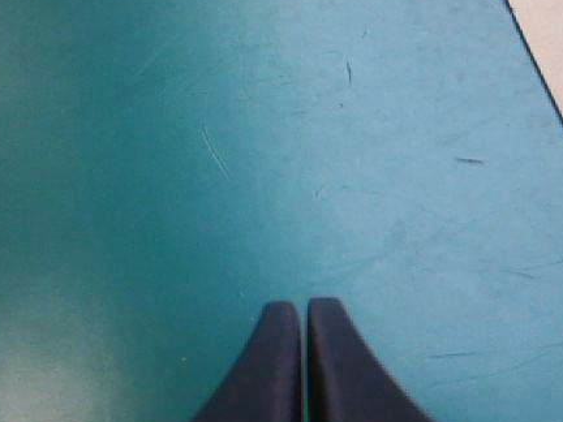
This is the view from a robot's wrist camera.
Seen from the wrist camera, the teal-green cover at (x=117, y=133) is offset from the fingertips by 6.0 cm to the left.
The teal-green cover at (x=117, y=133) is at a depth of 21.5 cm.
